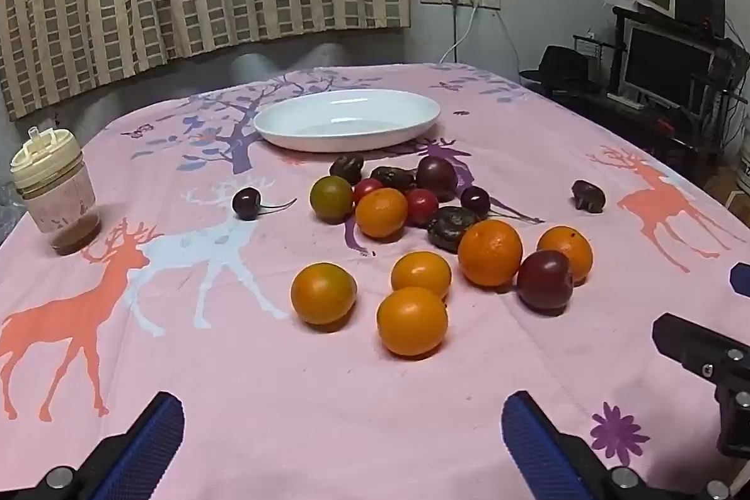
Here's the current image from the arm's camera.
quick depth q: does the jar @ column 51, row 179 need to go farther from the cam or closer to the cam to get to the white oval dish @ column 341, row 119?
Farther.
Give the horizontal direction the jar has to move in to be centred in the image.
Right.
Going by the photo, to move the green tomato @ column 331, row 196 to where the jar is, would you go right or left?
Left.
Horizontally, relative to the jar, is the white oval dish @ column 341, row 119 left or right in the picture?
Right.
